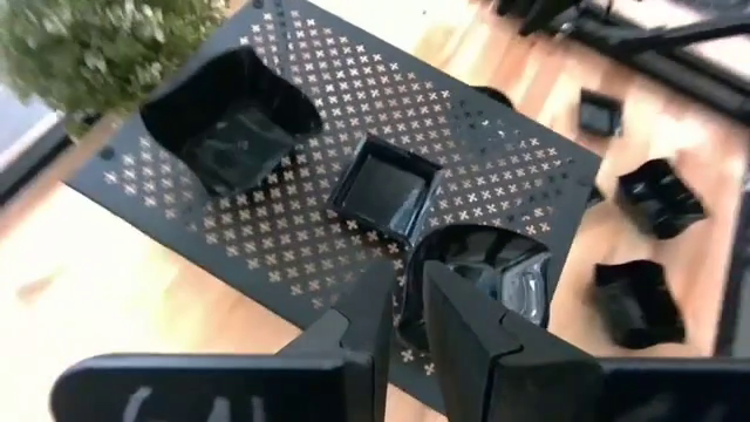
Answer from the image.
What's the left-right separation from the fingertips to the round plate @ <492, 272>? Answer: Right 6.2cm
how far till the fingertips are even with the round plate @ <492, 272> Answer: 11.4cm
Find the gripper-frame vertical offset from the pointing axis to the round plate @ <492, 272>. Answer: Down 6.0cm
